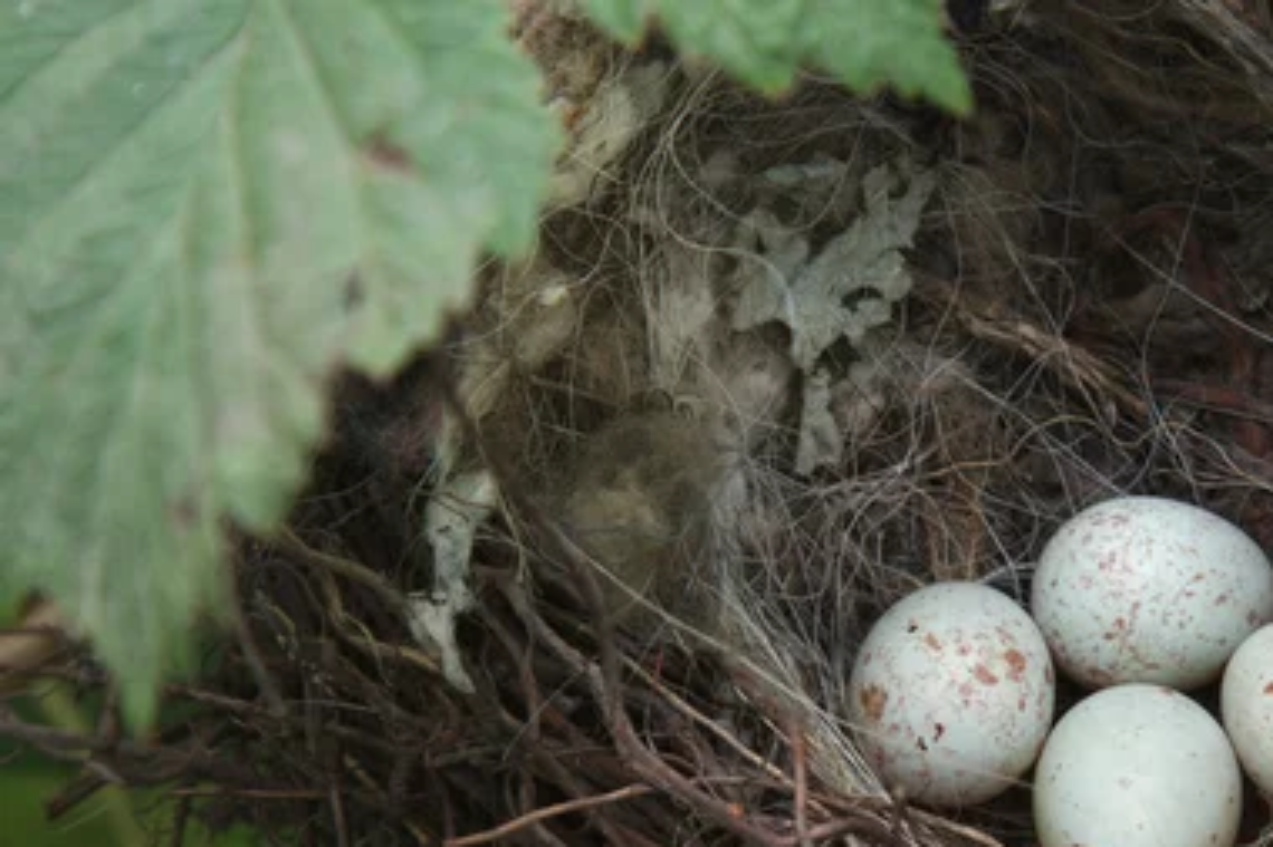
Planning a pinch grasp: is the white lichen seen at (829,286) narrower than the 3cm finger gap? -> yes
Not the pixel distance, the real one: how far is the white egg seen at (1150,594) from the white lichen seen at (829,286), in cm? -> 4
